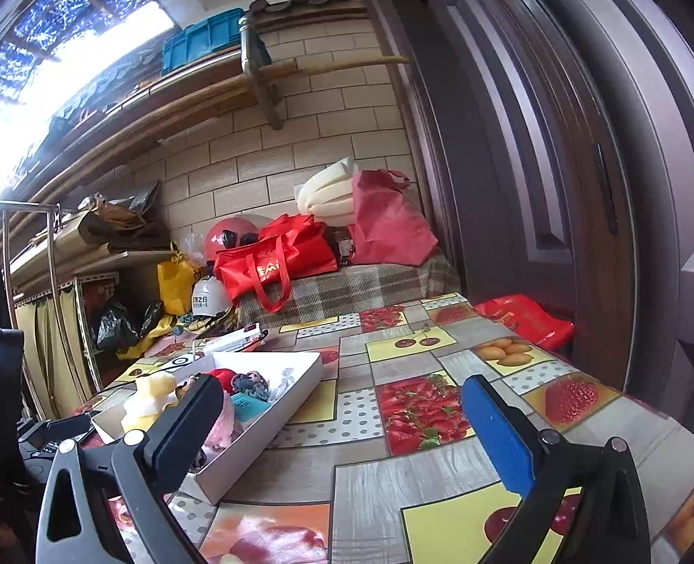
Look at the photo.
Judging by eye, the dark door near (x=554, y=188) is 22.2 inches from the camera.
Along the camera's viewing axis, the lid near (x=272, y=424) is 11.1 inches out.
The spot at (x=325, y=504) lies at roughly 7.1 inches from the camera.
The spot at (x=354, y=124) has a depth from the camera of 47.3 inches.
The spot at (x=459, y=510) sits 5.9 inches from the camera.
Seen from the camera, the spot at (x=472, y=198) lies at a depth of 33.6 inches.
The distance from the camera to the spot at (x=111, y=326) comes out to 34.6 inches.
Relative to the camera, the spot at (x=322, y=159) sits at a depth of 47.8 inches.
